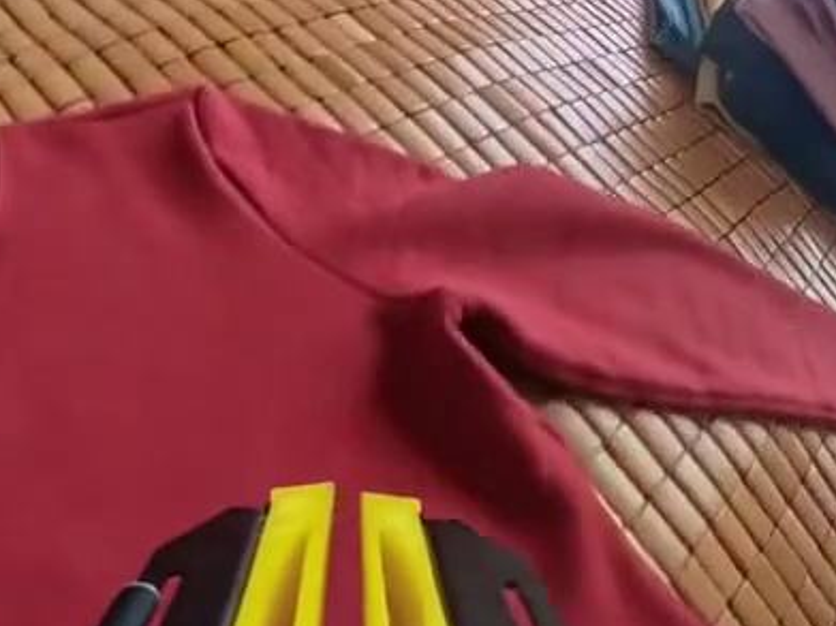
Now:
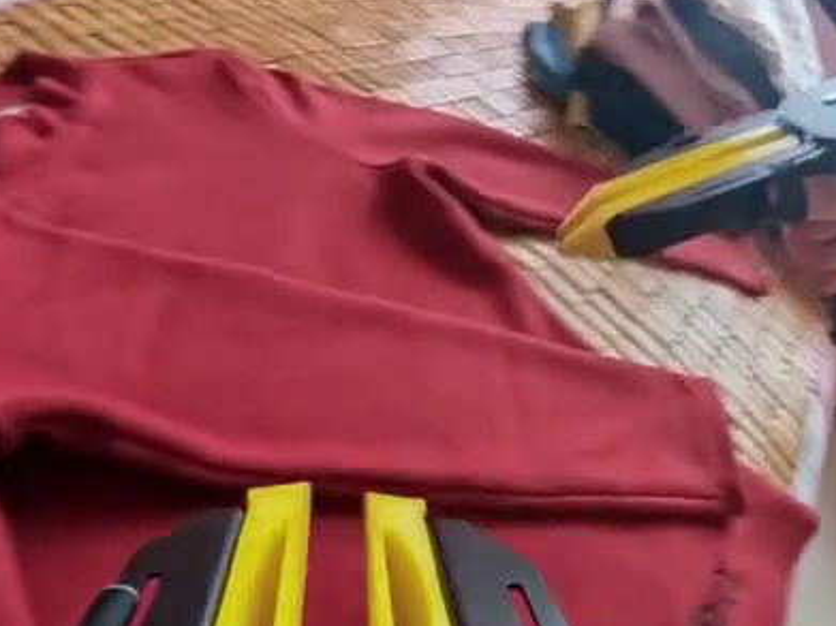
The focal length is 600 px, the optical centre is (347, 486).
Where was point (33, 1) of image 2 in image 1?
out of view
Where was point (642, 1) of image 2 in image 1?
out of view
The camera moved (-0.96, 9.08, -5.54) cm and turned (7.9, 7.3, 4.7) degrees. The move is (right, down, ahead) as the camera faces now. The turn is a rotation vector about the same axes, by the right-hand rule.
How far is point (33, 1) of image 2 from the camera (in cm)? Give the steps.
Same point in image 1: out of view, so can't triangulate
Depth ≈ 45.0 cm
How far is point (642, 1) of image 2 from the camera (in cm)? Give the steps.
Same point in image 1: out of view, so can't triangulate
Depth ≈ 47.3 cm
